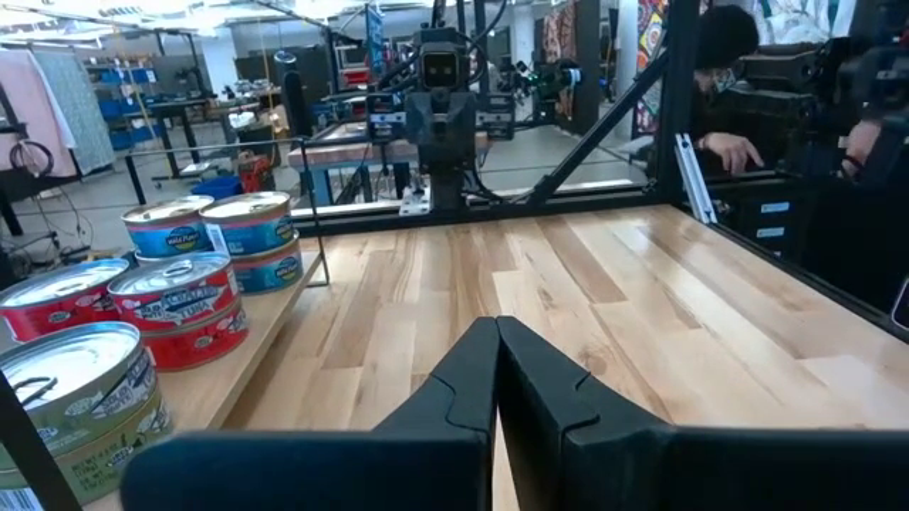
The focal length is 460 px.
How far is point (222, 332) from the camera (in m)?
0.354
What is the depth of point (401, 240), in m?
0.705
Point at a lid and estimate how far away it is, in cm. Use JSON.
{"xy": [54, 284], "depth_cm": 35.4}
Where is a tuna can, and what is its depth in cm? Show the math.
Pixel: (247, 219)
Endpoints: (207, 230), (288, 218)
Span in the image = √((288 - 207)² + (230 - 218)²) = 82 px
Physical span ≈ 7.4 cm
Distance from the camera = focal length · physical span / span in the image = 460 · 7.4 / 82 = 41.5 cm
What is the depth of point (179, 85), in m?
4.561
